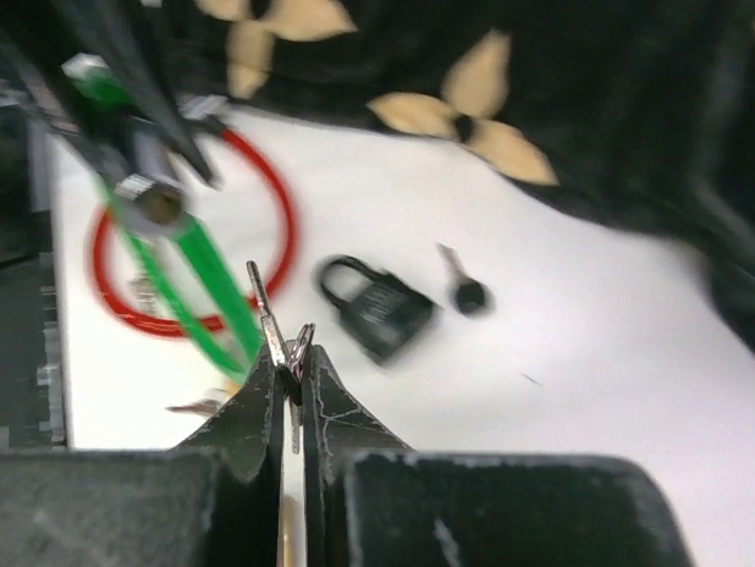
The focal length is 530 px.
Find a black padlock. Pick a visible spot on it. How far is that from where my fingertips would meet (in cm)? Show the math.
Where the fingertips would meet: pixel (295, 354), depth ≈ 15.0 cm
Black padlock: pixel (385, 317), depth ≈ 35.5 cm
Ahead = object depth − fingertip depth = 35.5 − 15.0 = 20.5 cm
Right of the fingertips ≈ 5.8 cm
Down from the fingertips ≈ -0.2 cm
Straight-line distance = √(ahead² + right² + down²) = √(20.5² + 5.8² + (-0.2)²) = 21.3 cm
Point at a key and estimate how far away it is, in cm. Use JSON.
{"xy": [470, 293], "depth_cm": 38.2}
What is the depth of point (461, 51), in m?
0.386
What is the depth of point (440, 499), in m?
0.033
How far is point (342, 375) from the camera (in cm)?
36.3
